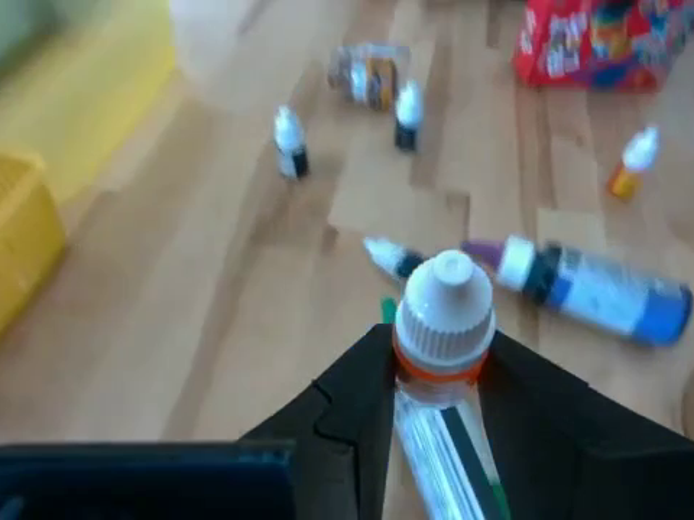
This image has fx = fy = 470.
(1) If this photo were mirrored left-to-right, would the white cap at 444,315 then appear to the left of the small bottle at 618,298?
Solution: no
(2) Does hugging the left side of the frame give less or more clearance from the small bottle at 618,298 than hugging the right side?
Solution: more
